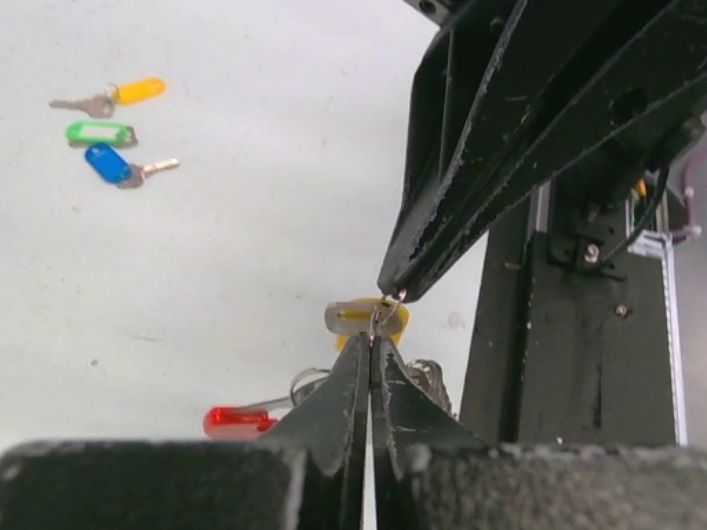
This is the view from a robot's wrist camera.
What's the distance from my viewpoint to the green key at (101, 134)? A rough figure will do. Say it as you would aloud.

four hundred sixty-seven millimetres

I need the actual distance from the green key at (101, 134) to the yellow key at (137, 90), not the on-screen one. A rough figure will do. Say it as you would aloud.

sixty-three millimetres

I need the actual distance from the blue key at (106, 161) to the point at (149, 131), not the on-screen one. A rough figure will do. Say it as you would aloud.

fifty-one millimetres

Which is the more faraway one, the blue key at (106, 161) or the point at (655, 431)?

the blue key at (106, 161)

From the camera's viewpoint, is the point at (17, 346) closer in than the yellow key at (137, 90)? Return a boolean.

true

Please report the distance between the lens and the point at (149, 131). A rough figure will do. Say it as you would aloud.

four hundred eighty-two millimetres

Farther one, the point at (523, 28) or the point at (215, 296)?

the point at (215, 296)

